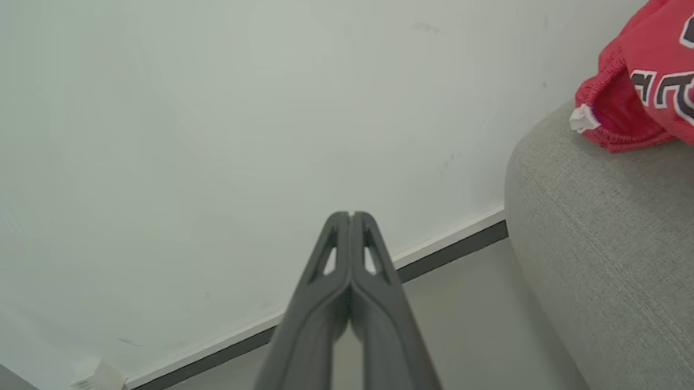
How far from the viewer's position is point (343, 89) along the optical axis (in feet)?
2.028

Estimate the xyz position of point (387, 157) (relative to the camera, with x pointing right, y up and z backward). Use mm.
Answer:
(71, 66, -679)

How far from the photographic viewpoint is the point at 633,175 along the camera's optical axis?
270 millimetres

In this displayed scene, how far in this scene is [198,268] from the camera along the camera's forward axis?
800 millimetres

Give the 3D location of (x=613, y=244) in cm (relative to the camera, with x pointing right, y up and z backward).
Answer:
(18.3, -3.4, -25.8)

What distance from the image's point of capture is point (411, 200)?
72.2cm

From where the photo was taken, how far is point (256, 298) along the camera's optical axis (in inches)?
33.27

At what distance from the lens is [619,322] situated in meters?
0.239

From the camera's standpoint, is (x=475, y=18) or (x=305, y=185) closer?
(x=475, y=18)

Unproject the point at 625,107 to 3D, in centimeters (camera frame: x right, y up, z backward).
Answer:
(20.2, 6.4, -27.2)

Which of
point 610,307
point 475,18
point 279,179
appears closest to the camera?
point 610,307

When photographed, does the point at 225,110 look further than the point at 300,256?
No

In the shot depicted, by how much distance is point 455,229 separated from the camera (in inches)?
29.59

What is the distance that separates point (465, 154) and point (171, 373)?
869 mm

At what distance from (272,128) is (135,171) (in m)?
0.262

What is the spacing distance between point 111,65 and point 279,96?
0.856ft

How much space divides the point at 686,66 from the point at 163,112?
25.86 inches

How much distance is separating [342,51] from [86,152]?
1.558ft

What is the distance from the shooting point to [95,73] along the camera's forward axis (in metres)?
0.605

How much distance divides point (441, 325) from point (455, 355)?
0.225 feet

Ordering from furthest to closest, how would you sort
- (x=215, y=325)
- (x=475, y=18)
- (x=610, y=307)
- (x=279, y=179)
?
(x=215, y=325) > (x=279, y=179) > (x=475, y=18) > (x=610, y=307)

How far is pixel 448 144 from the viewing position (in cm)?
66.5
